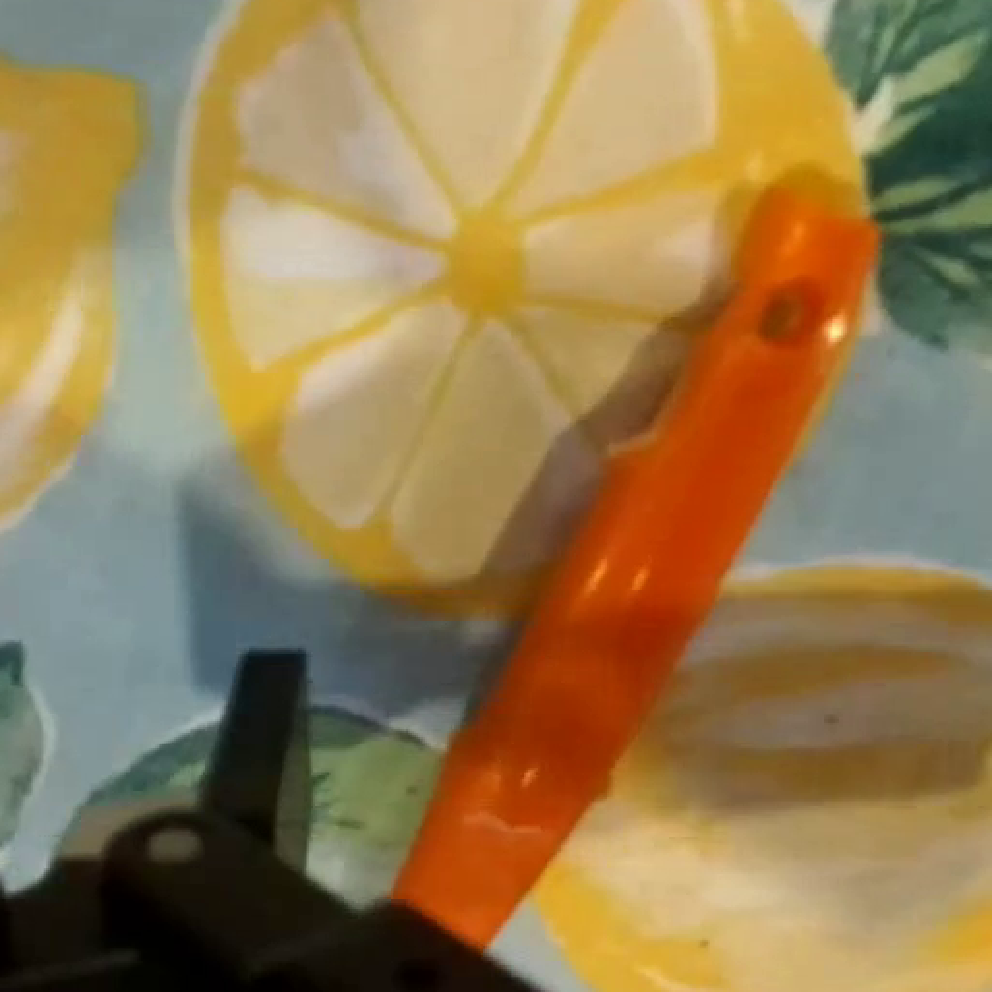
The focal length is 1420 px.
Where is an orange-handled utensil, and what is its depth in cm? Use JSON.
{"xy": [623, 606], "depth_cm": 16.2}
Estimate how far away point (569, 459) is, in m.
0.162
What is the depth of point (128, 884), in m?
0.110
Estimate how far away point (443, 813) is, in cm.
17.2
